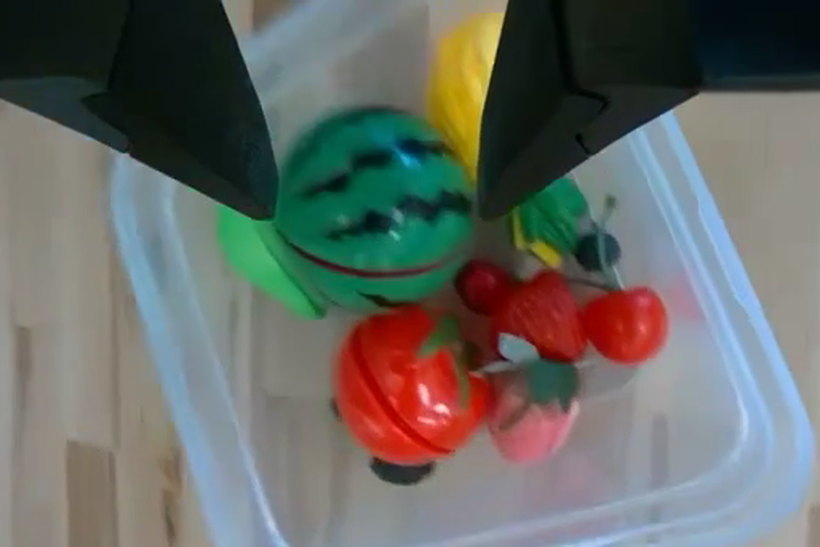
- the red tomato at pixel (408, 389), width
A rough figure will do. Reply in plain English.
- The red tomato at pixel (408, 389) measures 0.05 m across.
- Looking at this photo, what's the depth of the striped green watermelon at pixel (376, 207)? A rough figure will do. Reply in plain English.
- Relative to the camera, the striped green watermelon at pixel (376, 207) sits at a depth of 0.15 m.
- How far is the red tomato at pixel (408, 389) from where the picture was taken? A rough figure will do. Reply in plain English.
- From the viewpoint of this photo, the red tomato at pixel (408, 389) is 0.16 m away.
